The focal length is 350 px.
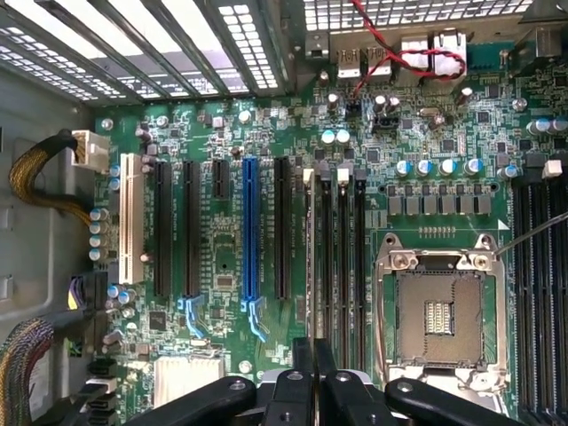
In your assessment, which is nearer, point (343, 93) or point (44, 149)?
point (44, 149)

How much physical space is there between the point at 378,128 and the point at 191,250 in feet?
0.47

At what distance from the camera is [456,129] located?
0.22 m

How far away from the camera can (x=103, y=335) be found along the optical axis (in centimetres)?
23.7

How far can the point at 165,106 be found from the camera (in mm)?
243

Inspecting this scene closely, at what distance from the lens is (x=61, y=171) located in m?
0.23

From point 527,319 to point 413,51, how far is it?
16.6 centimetres

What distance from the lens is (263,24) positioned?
0.15 metres

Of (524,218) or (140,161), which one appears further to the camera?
(140,161)

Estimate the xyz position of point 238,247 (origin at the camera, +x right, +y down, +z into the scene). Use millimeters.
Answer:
(-30, 20, 232)

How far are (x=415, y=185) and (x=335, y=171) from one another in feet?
0.17

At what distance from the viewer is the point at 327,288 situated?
0.22 meters

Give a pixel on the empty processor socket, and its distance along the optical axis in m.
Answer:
(442, 315), 0.213 m

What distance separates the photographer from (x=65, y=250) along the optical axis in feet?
0.75

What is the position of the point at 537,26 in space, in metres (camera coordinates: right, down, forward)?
(0.137, -0.103, 0.186)

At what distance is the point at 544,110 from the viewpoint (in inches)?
8.22

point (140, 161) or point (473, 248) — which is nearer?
point (473, 248)

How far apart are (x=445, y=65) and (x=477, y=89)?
41 mm
